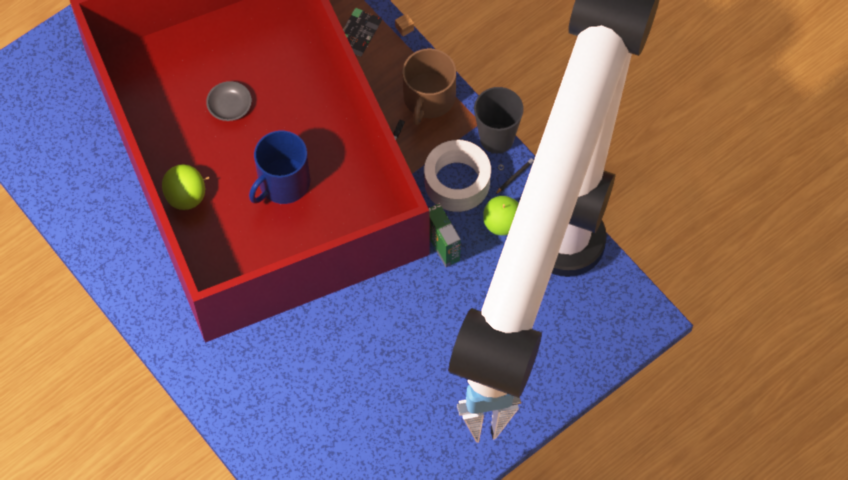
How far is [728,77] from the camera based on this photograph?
4428mm

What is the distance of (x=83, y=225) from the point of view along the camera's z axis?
3.326 meters

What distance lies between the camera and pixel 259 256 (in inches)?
129.75

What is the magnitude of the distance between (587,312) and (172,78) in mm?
835

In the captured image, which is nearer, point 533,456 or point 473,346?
point 473,346

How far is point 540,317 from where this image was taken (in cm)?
324.9

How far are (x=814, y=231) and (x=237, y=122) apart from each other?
146.0cm

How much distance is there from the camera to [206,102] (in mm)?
3401

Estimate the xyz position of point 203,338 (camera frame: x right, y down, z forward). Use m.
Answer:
(-0.360, 0.161, 3.227)

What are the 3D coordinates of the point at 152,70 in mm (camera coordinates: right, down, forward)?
(-474, -296, 3449)

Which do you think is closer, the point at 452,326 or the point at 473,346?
the point at 473,346

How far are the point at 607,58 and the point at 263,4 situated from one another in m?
0.908

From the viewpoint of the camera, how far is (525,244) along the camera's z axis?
109.50 inches

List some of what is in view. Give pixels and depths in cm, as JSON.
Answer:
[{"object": "card", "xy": [361, 30], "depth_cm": 348.3}, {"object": "block", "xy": [404, 25], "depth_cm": 346.0}]

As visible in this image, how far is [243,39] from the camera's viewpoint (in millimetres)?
3474

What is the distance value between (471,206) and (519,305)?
572 mm

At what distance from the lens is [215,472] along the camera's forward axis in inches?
159.15

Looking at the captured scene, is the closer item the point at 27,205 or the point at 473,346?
the point at 473,346
